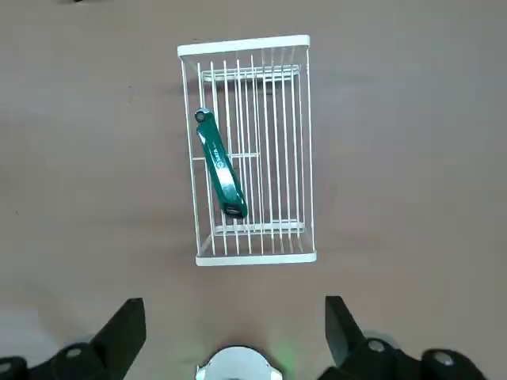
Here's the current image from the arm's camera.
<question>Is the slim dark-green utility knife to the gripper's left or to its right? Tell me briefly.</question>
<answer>Left!</answer>
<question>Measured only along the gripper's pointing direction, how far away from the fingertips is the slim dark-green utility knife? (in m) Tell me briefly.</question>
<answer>Around 0.283 m to go.</answer>
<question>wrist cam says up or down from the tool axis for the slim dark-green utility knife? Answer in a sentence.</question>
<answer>Nudge it up.</answer>
